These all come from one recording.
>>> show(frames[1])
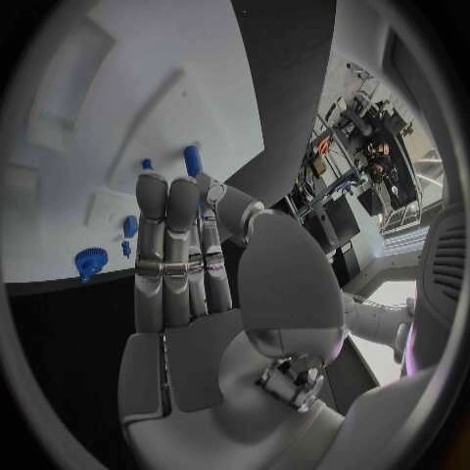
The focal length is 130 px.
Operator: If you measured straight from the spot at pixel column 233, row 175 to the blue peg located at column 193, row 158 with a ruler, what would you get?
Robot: ~4.8 inches.
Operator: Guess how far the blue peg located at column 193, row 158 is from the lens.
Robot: ~4.6 inches.
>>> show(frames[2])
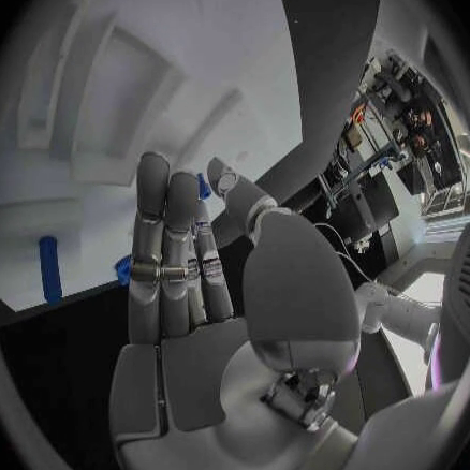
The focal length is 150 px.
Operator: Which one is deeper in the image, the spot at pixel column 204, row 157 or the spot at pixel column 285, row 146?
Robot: The spot at pixel column 285, row 146.
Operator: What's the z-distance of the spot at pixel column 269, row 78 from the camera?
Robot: ~3.3 inches.
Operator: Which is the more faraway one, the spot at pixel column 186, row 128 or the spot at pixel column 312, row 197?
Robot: The spot at pixel column 312, row 197.
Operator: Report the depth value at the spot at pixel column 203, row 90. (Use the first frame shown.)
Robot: ~3.2 inches.
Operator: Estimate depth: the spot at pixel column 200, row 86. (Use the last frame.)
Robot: ~2.7 inches.
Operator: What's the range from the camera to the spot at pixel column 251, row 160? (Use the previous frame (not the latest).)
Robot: ~8.6 inches.
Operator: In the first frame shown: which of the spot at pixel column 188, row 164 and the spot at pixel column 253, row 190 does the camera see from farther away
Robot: The spot at pixel column 253, row 190.
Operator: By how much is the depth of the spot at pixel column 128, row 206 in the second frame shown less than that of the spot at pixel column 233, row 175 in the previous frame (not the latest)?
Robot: 4.4 inches.
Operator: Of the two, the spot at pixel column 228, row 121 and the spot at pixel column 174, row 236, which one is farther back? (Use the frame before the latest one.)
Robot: The spot at pixel column 228, row 121.
